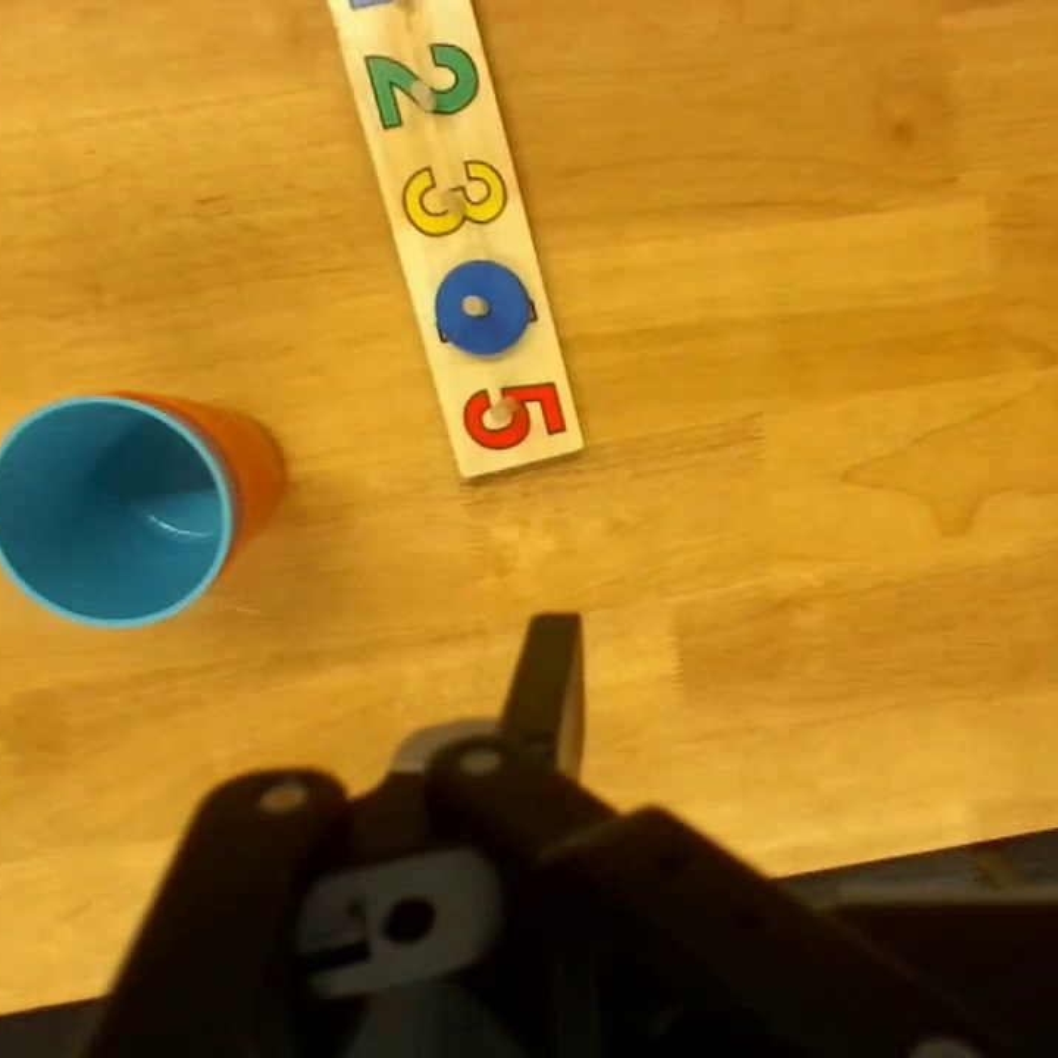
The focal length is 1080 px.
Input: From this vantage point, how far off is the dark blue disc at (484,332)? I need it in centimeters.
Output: about 45 cm
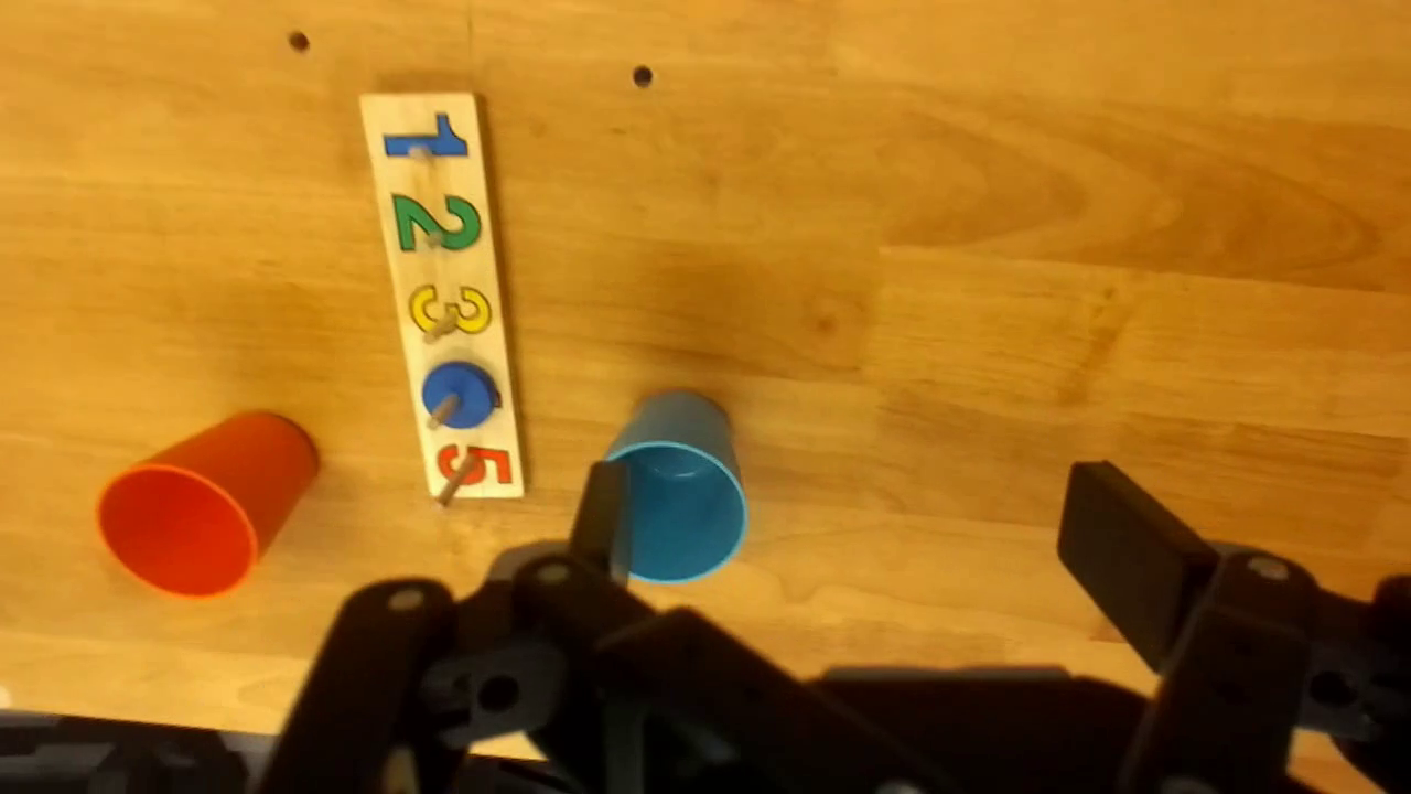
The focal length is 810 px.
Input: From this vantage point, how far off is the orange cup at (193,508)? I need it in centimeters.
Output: about 44 cm
